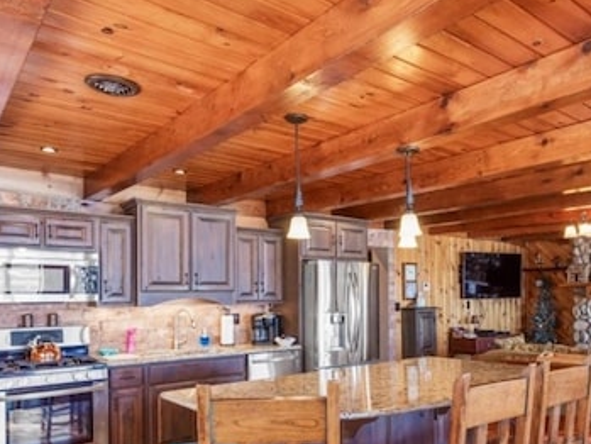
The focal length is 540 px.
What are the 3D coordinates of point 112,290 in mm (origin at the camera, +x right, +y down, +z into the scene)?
(-1482, 574, 4505)

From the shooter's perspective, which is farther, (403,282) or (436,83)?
(403,282)

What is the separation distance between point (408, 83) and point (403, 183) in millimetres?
1779

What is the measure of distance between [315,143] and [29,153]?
2.03 metres

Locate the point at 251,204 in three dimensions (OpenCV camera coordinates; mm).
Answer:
(-452, -174, 5826)

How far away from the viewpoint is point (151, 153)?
345 centimetres

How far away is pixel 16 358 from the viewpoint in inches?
165

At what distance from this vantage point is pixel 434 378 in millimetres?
2794

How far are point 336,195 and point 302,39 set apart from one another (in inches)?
121

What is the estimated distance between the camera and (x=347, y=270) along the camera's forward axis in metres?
5.53

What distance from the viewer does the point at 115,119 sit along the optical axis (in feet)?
10.6

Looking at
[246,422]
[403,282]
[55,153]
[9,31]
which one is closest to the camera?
[246,422]

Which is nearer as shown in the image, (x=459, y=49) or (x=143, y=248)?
(x=459, y=49)

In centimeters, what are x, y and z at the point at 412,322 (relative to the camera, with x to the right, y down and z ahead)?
(155, 134, 692)

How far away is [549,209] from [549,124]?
8.08 feet

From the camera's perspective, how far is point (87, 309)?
4.64 metres

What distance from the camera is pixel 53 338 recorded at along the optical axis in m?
4.36

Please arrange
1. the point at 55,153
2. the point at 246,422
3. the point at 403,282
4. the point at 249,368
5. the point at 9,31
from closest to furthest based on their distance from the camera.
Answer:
the point at 246,422 < the point at 9,31 < the point at 55,153 < the point at 249,368 < the point at 403,282

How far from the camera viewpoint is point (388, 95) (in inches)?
111

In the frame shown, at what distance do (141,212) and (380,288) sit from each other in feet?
8.94

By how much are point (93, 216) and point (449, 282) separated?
522 centimetres

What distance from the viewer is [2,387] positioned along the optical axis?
3.65 meters

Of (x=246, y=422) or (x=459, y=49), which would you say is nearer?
(x=246, y=422)
